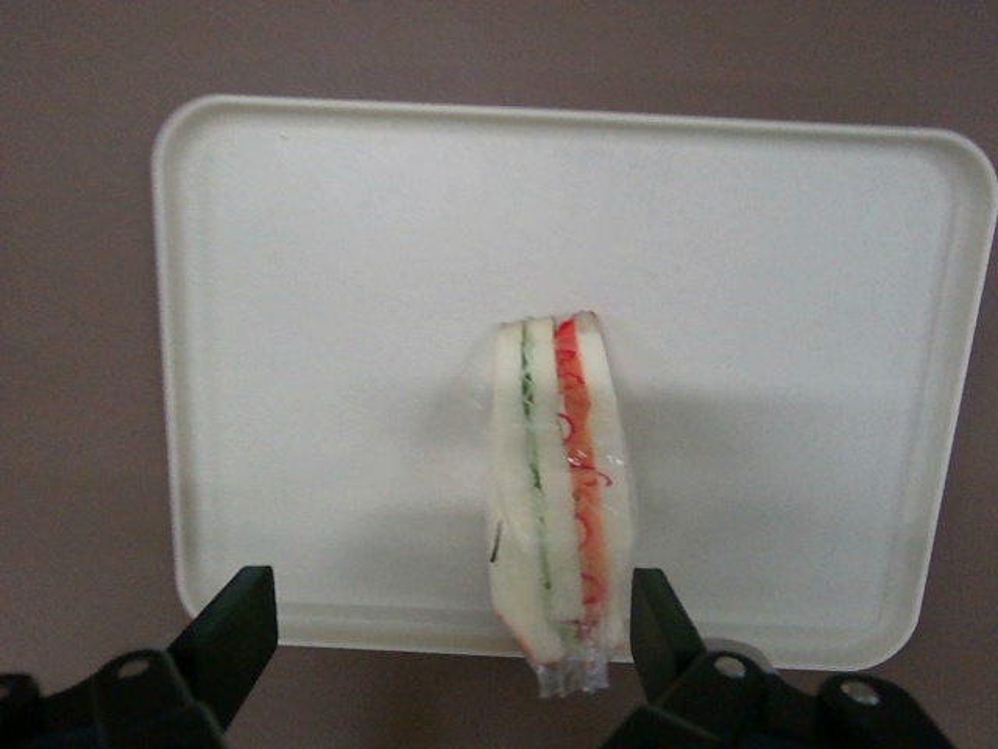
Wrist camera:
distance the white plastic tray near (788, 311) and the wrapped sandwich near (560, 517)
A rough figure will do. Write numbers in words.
Fifteen centimetres.
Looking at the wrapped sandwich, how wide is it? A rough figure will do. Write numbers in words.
Six centimetres.
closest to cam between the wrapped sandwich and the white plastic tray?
The wrapped sandwich.
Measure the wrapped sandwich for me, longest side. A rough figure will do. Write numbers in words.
Sixteen centimetres.
